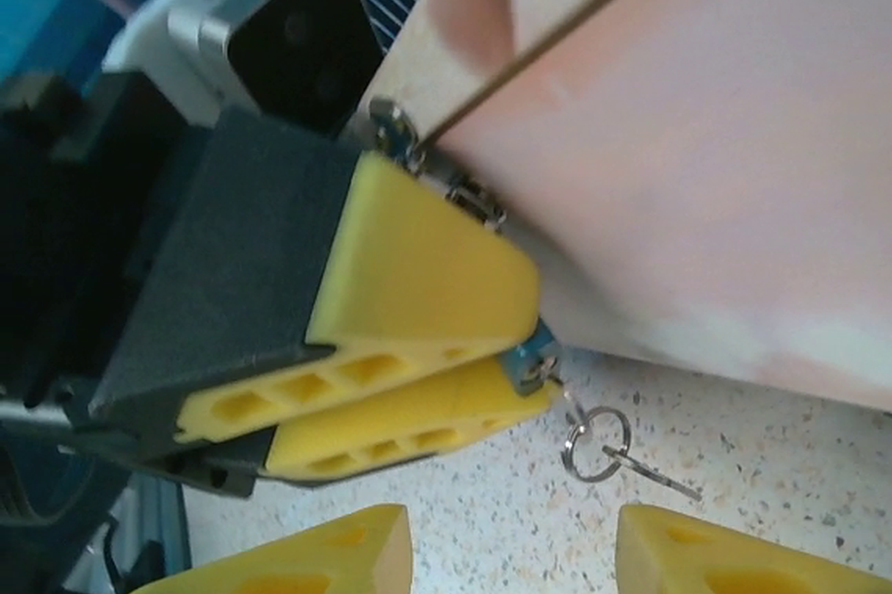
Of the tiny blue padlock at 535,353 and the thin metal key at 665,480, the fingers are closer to the tiny blue padlock.
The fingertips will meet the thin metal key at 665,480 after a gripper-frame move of 4.9 cm right, 6.1 cm down and 8.0 cm forward.
